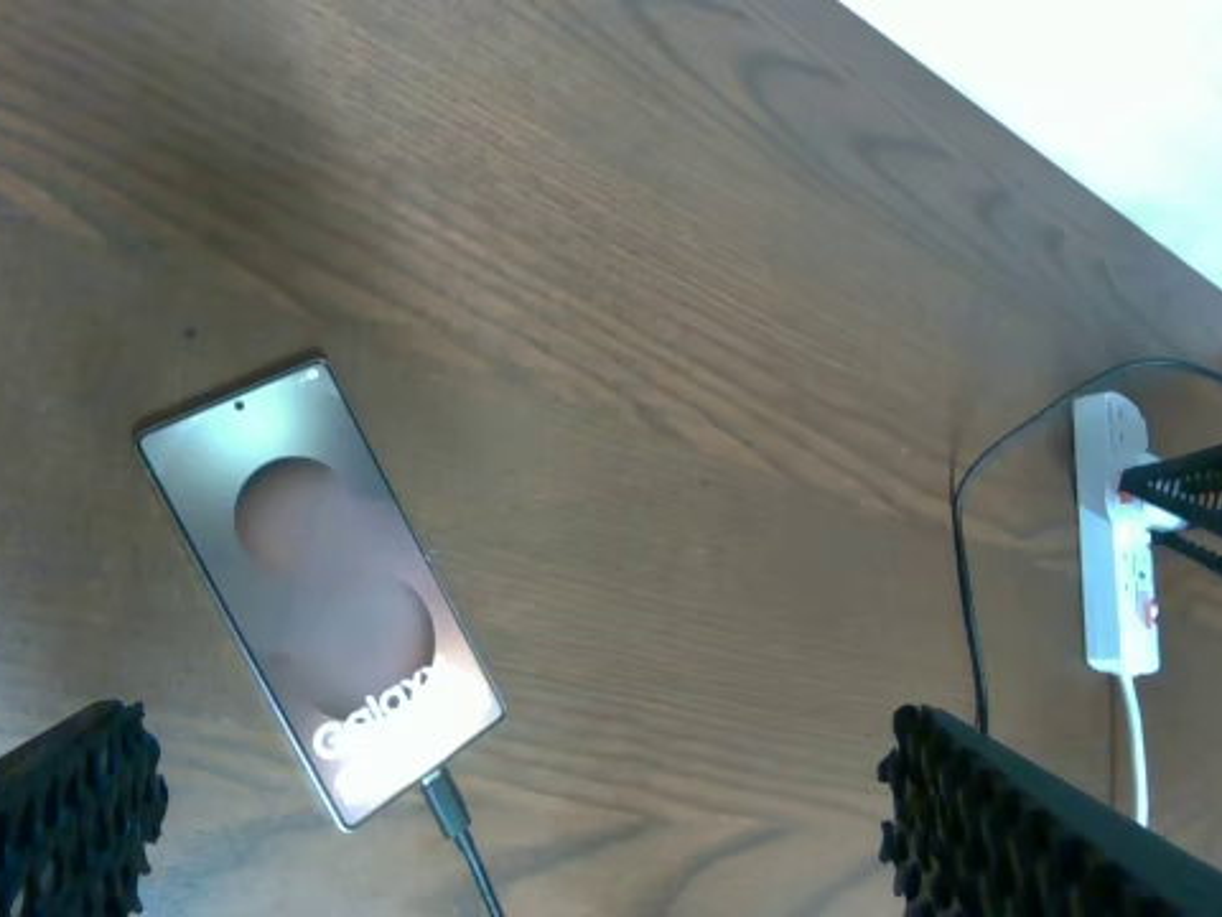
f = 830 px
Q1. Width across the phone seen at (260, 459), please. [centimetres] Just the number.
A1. 7.5

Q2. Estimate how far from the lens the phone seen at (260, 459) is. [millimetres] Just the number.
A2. 304

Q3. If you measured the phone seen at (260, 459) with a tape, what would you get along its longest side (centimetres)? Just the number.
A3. 16.1

